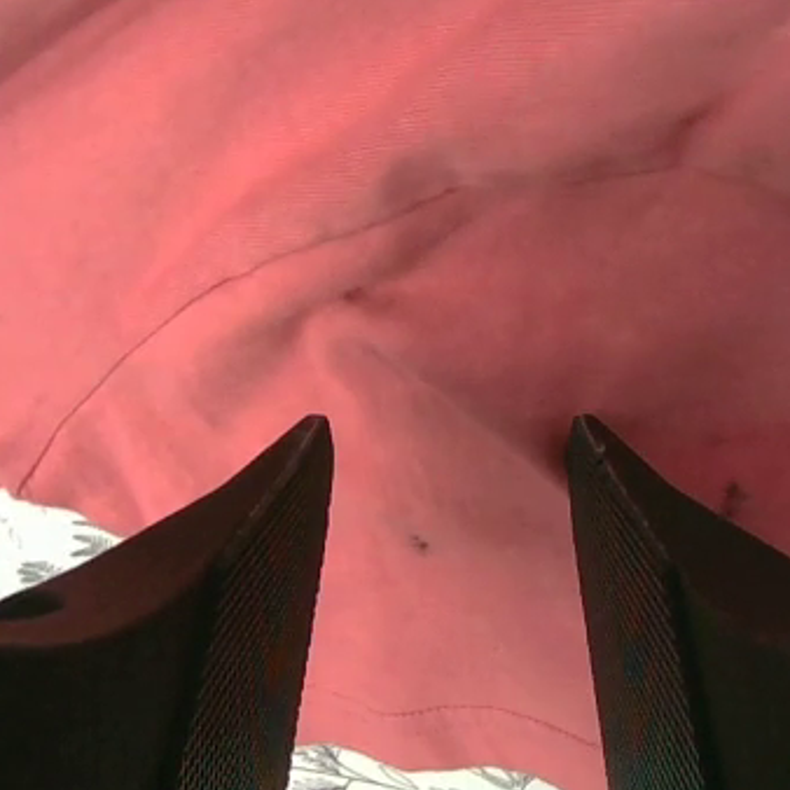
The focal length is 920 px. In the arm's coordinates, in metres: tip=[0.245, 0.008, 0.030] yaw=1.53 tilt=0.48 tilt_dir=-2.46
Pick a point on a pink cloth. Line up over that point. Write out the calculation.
Pink cloth: pixel (728, 101)
Where the gripper would land: (460, 414)
Offset right in the image: about 0.035 m
Offset up in the image: about 0.054 m
Image right, in the arm's axes = (cos(yaw), sin(yaw)) = (cos(1.53), sin(1.53)) = (0.041, 0.999)
Image up, in the arm's axes = (-sin(yaw), cos(yaw)) = (-0.999, 0.041)
Move = offset right * image right + offset up * image up = 0.035 * (0.041, 0.999) + 0.054 * (-0.999, 0.041) = (-0.053, 0.037) m
Target = tip + move = (0.245, 0.008) + (-0.053, 0.037) = (0.192, 0.045) m
Length of the move = sqrt((-0.053)^2 + 0.037^2) = 0.065 m
Already lined up (within 0.02 m)? 0.065 >= 0.02, so no
